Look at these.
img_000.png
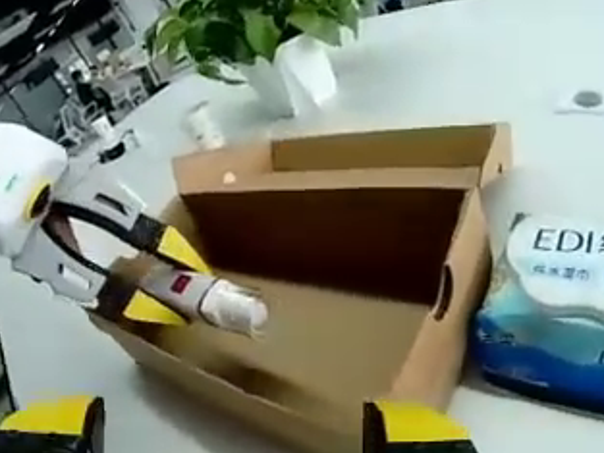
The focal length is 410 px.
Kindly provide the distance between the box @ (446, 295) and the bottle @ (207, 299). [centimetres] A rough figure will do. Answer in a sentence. A string stretched from the box @ (446, 295) to the bottle @ (207, 299) would measure 14 cm.
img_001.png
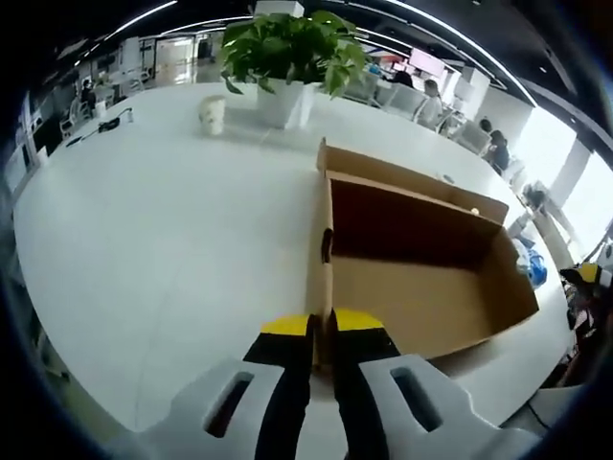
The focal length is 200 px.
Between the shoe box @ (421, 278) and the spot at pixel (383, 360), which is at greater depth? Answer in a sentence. Depth comparison of the shoe box @ (421, 278) and the spot at pixel (383, 360): the farther is the shoe box @ (421, 278).
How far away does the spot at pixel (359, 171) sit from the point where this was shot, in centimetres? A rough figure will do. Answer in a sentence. The spot at pixel (359, 171) appears at a camera distance of 33 cm.
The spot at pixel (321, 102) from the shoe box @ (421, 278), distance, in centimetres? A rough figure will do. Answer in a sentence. A string stretched from the spot at pixel (321, 102) to the shoe box @ (421, 278) would measure 75 cm.
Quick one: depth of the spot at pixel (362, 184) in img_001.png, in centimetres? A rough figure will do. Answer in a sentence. The camera is separated from the spot at pixel (362, 184) in img_001.png by 19 cm.
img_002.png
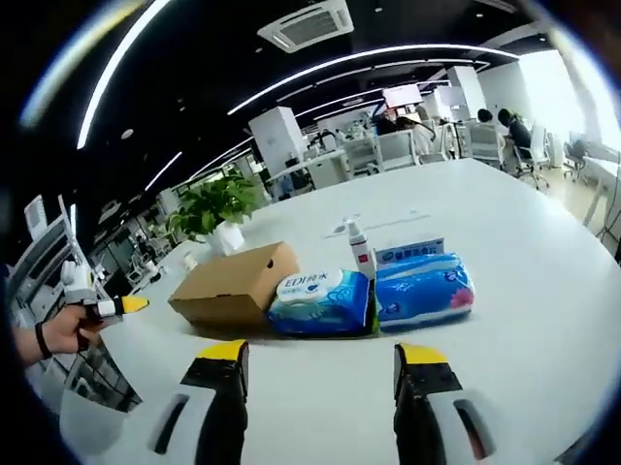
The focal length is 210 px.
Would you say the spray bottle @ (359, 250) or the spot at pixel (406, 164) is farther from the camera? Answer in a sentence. Of the two, the spray bottle @ (359, 250) and the spot at pixel (406, 164), the farther is the spot at pixel (406, 164).
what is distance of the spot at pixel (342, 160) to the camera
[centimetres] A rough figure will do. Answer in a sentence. The camera's distance to the spot at pixel (342, 160) comes out to 328 cm.
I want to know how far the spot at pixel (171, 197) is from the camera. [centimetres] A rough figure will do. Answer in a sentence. The camera sees the spot at pixel (171, 197) at a depth of 482 cm.
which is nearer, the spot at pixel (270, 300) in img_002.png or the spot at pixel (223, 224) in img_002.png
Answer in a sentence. Between the spot at pixel (270, 300) in img_002.png and the spot at pixel (223, 224) in img_002.png, the one closer to the camera is the spot at pixel (270, 300) in img_002.png.
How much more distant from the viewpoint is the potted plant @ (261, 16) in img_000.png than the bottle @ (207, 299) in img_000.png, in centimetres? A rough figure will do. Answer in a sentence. The extra depth of the potted plant @ (261, 16) in img_000.png over the bottle @ (207, 299) in img_000.png is 25 cm.
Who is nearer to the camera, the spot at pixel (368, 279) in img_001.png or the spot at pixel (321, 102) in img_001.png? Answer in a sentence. Comparing the spot at pixel (368, 279) in img_001.png and the spot at pixel (321, 102) in img_001.png, the smaller distance from the camera belongs to the spot at pixel (368, 279) in img_001.png.
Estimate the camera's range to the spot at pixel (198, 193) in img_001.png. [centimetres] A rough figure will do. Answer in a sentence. The image puts the spot at pixel (198, 193) in img_001.png at a depth of 26 cm.
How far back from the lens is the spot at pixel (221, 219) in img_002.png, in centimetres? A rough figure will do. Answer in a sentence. Looking through the camera, the spot at pixel (221, 219) in img_002.png is about 68 cm away.
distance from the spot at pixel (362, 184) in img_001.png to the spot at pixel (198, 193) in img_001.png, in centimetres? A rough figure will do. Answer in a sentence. A straight line from the spot at pixel (362, 184) in img_001.png to the spot at pixel (198, 193) in img_001.png would be 23 cm long.
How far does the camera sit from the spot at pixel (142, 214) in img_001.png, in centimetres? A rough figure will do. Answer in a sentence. The camera depth at the spot at pixel (142, 214) in img_001.png is 21 cm.
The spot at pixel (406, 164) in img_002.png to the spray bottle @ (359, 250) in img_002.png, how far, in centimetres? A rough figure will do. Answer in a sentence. The actual distance between the spot at pixel (406, 164) in img_002.png and the spray bottle @ (359, 250) in img_002.png is close to 207 cm.
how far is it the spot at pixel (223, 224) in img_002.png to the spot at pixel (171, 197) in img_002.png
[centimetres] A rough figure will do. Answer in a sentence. Measured in 3D, the distance from the spot at pixel (223, 224) in img_002.png to the spot at pixel (171, 197) in img_002.png is 603 cm.
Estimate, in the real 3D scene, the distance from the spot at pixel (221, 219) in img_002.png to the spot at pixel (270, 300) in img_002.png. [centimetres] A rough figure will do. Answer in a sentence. The distance from the spot at pixel (221, 219) in img_002.png to the spot at pixel (270, 300) in img_002.png is 50 cm.
